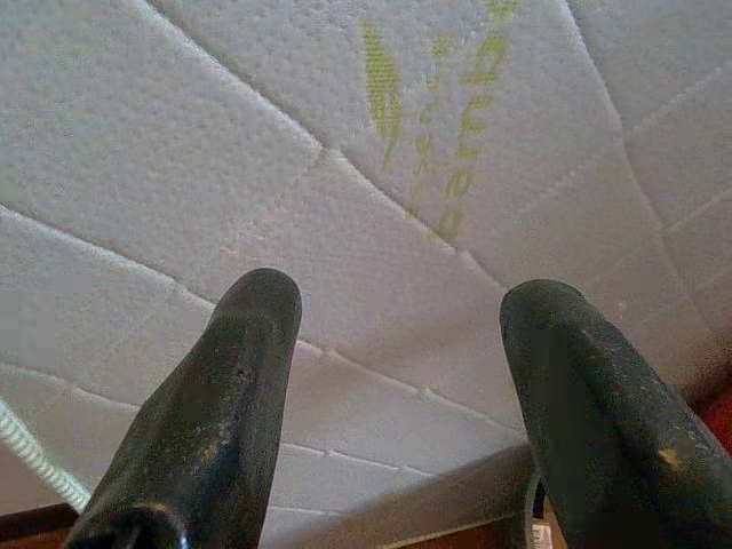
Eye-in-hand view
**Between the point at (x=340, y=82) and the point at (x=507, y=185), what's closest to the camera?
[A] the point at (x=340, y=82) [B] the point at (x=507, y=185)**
A

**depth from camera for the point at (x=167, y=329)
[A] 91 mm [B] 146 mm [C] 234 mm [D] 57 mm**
C

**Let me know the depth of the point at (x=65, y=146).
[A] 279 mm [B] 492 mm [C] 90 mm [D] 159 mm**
D

